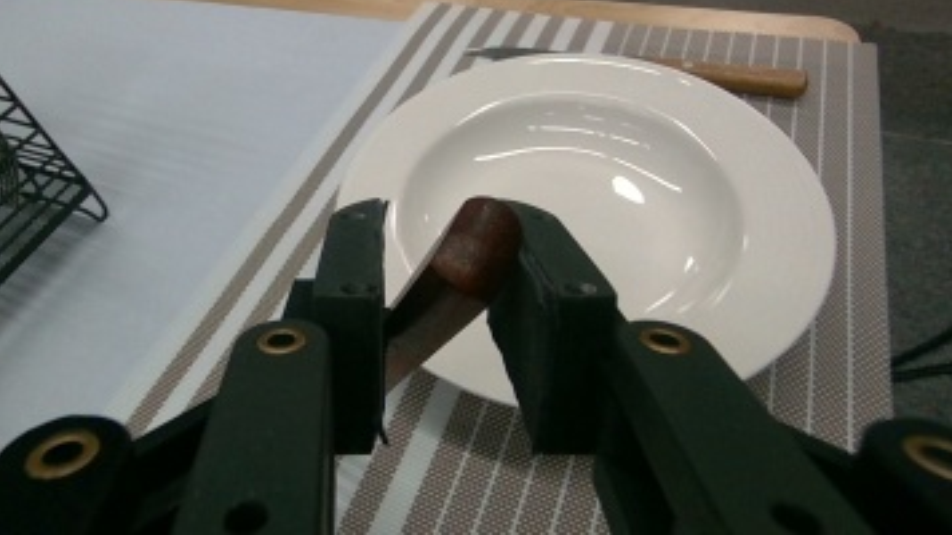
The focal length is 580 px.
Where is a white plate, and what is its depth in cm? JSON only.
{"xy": [595, 137], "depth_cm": 31.4}
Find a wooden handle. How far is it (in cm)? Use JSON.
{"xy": [766, 81], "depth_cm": 32.9}
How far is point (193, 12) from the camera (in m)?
0.526
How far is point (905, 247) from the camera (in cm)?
104.0
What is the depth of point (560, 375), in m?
0.074
